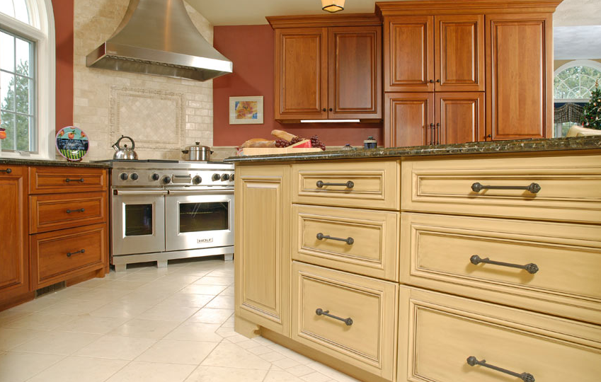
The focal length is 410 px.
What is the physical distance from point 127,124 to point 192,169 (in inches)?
39.3

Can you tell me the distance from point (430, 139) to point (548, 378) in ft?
9.85

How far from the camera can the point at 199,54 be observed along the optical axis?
3869 mm

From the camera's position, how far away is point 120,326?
7.02 feet

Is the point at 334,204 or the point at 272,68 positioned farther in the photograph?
the point at 272,68

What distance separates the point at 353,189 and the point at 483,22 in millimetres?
3130

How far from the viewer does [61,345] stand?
1.88 metres

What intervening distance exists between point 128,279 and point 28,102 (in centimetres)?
175

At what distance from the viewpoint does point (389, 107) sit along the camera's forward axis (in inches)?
152

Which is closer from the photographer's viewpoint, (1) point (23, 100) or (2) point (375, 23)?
(1) point (23, 100)

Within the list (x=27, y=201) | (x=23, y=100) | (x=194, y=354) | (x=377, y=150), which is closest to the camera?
(x=377, y=150)

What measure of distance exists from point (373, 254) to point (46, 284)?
7.51ft

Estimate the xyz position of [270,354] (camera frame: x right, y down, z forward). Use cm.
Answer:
(-13, 71, 179)

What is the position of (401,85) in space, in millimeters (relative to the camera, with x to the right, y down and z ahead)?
(945, -987, 3825)

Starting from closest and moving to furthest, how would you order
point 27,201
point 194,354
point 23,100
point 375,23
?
point 194,354, point 27,201, point 23,100, point 375,23

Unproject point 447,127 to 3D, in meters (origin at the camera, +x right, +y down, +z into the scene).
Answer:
(1.38, -0.59, 3.81)

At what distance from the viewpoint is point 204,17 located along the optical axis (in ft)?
15.3

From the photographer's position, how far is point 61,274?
279cm

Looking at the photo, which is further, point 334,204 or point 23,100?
point 23,100

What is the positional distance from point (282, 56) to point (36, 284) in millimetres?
2941

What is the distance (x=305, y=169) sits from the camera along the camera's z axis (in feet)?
5.47

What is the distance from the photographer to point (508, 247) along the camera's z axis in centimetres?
109

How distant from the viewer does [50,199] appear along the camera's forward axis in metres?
2.72
